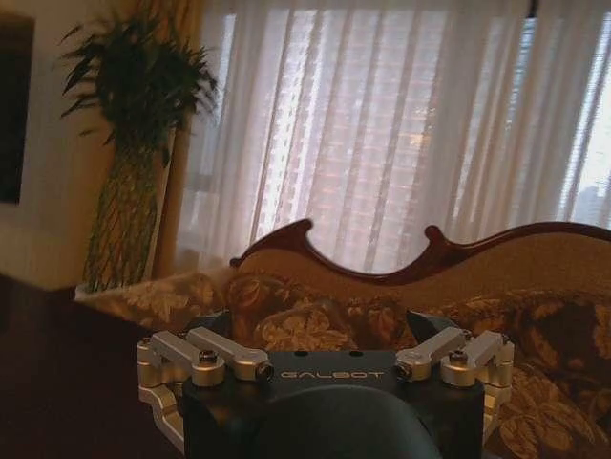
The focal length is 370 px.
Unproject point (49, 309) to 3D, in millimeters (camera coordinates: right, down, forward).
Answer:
(-336, 104, 490)

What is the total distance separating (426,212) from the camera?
6.799 ft

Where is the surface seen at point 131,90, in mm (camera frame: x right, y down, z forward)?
(-787, -649, 1707)

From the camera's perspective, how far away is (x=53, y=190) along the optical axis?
228.5 cm

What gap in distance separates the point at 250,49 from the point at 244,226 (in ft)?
3.746

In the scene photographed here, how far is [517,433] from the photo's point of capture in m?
0.922

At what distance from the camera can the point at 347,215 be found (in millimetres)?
2210

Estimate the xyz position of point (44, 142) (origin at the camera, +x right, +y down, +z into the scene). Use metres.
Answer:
(-1.514, -0.518, 2.170)

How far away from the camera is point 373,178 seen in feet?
7.075

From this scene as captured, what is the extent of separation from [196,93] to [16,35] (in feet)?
2.781

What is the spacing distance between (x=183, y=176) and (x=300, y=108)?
899mm

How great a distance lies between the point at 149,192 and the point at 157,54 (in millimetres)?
647

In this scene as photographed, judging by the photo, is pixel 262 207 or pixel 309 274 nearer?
pixel 309 274

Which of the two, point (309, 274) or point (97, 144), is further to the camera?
point (97, 144)

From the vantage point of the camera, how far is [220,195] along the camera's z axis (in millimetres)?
2500

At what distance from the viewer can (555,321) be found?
1.126 m

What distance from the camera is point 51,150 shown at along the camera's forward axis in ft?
7.268

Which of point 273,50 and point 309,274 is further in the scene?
point 273,50

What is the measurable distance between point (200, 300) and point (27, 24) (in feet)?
5.311

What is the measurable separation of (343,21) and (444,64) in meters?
0.645

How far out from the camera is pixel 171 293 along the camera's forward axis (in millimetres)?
1297
